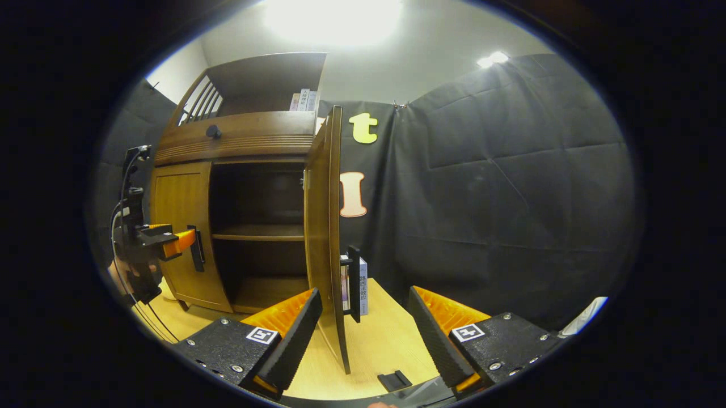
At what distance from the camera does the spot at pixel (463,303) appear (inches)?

21.9 inches

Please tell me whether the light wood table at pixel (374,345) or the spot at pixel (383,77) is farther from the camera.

The spot at pixel (383,77)

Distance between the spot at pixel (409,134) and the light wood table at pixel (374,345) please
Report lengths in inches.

47.6 inches

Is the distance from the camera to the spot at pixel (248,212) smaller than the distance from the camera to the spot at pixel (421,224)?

Yes

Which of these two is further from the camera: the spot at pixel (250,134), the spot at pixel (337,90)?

The spot at pixel (337,90)

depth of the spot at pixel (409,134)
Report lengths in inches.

40.9 inches

